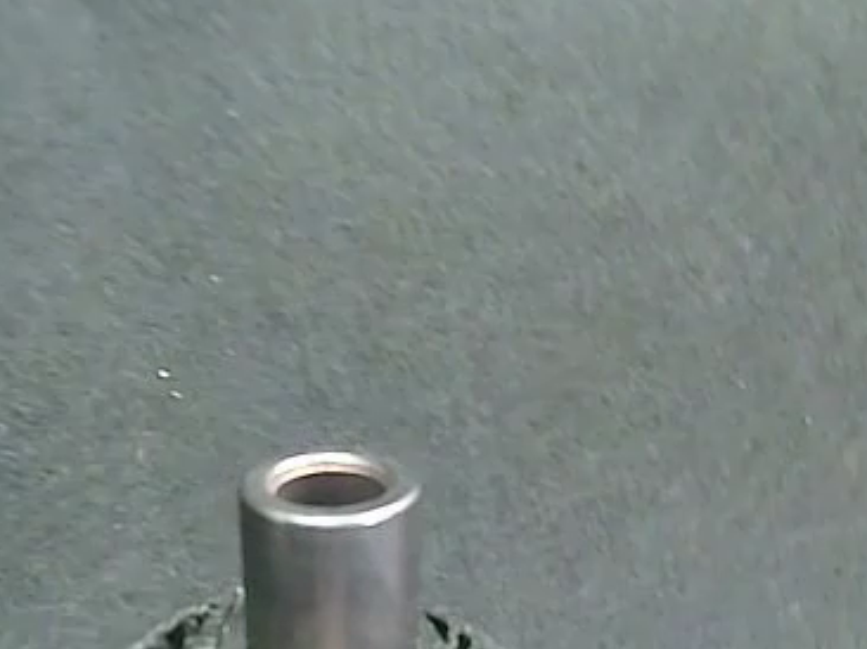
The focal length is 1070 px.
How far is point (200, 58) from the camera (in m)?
0.191
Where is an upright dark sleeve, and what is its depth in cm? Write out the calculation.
Location: (328, 572)
Edge pixels: (244, 633), (417, 631)
Size in pixels = √((417 - 244)² + (633 - 631)²) = 173 px
Physical size ≈ 1.9 cm
Distance = focal length × physical size / size in pixels = 1070 × 1.9 / 173 = 11.8 cm
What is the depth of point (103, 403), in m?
0.174
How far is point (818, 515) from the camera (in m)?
0.234
